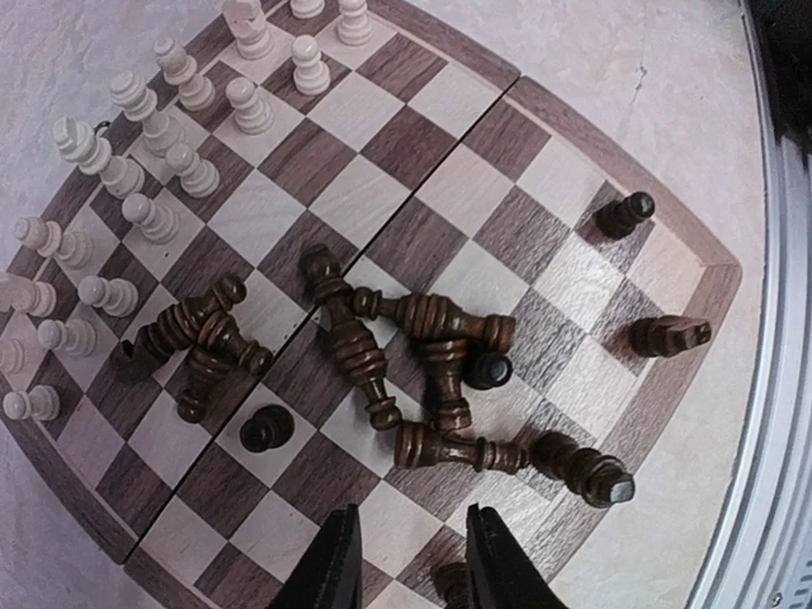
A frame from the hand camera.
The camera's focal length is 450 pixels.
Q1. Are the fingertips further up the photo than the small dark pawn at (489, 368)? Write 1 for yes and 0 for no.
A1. 0

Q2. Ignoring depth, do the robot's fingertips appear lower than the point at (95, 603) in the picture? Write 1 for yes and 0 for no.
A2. 0

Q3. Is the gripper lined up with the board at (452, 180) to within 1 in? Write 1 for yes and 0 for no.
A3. 0

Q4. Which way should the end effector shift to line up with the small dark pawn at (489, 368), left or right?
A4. right

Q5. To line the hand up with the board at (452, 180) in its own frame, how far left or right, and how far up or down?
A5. right: 0.7 in, up: 2.2 in

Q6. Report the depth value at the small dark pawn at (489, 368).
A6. 5.4 in

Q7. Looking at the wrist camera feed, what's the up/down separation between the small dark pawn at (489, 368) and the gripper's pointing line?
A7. up: 0.3 in

